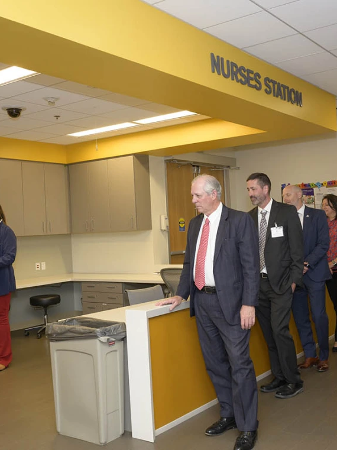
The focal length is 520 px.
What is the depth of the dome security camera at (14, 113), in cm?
588.3
